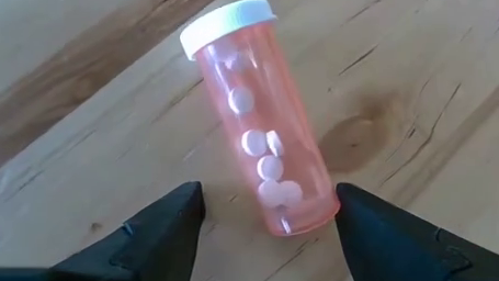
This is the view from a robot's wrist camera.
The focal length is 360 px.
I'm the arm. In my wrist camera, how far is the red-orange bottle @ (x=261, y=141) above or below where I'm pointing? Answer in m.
Approximately 0.022 m up.
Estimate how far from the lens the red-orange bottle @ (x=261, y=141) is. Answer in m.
It's about 0.096 m away.
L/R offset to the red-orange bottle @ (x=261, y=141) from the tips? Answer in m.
0.005 m left, more or less.
